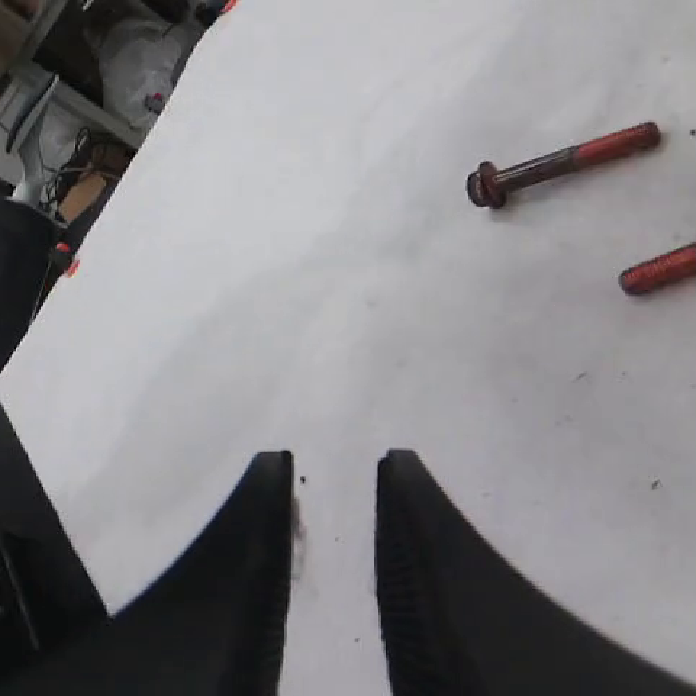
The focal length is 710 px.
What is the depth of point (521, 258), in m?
0.276
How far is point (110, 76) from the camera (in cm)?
253.2
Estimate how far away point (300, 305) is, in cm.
36.6
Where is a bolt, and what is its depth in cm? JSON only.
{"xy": [489, 184], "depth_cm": 28.7}
